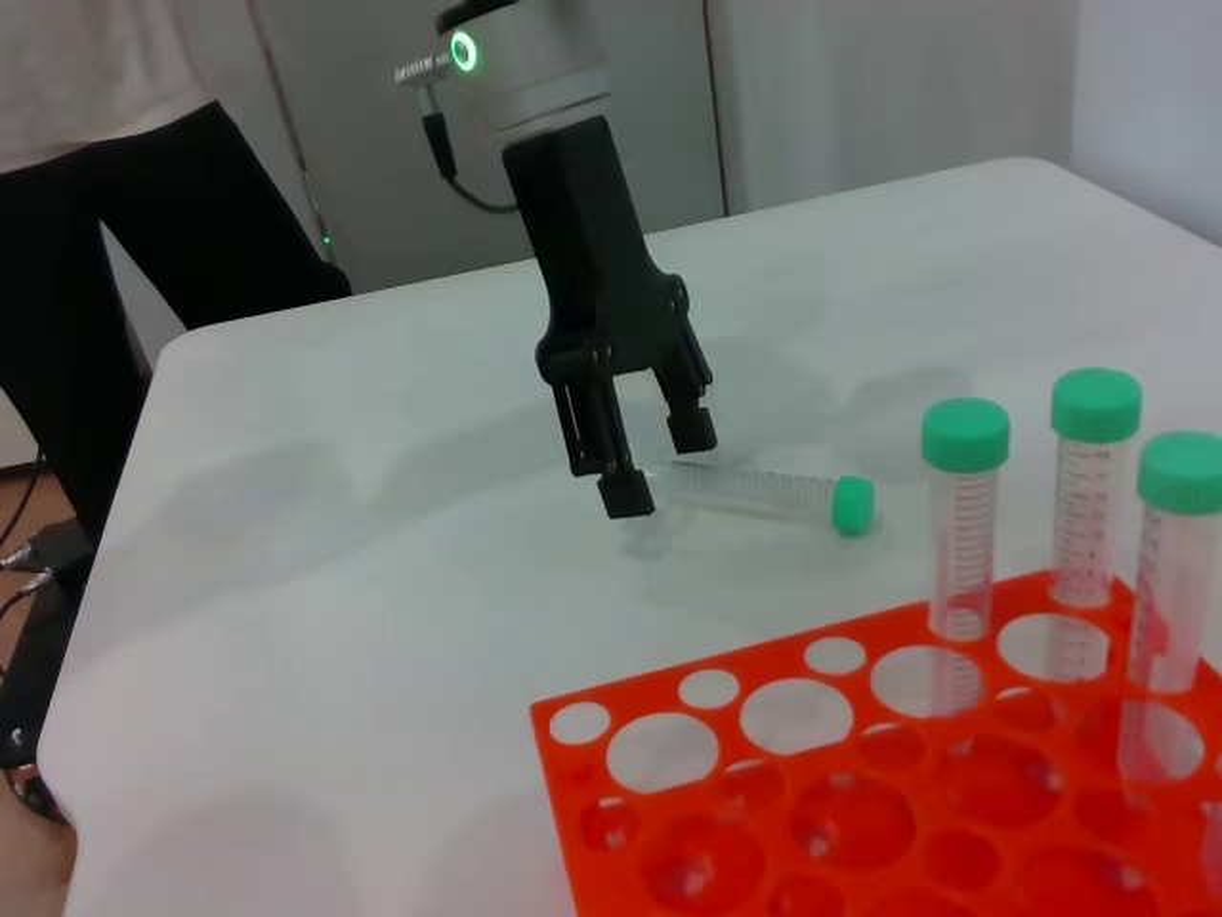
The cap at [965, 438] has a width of 0.021 m.
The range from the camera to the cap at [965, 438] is 0.292 m.
